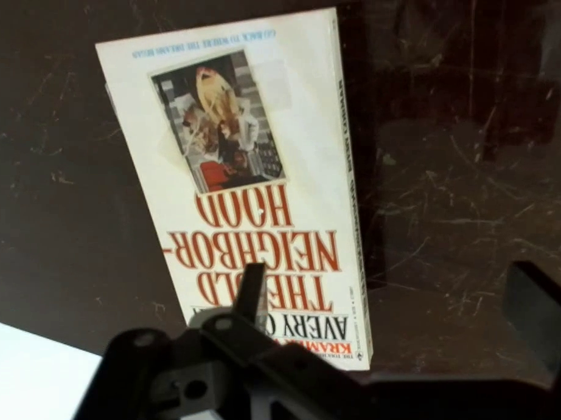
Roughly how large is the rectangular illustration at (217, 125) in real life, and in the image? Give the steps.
True span ≈ 5.9 cm
Edges: (197, 61), (237, 187)
Span in pixels = sqrt((237 - 197)^2 + (187 - 61)^2) = 132 px
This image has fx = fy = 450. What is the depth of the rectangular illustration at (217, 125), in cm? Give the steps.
Distance from the camera = focal length * true span / span in pixels = 450 * 5.9 / 132 = 20.1 cm
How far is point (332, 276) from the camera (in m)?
0.224
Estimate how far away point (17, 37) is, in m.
0.266
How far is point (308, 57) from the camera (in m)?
0.177
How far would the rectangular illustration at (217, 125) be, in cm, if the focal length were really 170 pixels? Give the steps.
Distance from the camera = focal length * true span / span in pixels = 170 * 5.9 / 132 = 7.6 cm
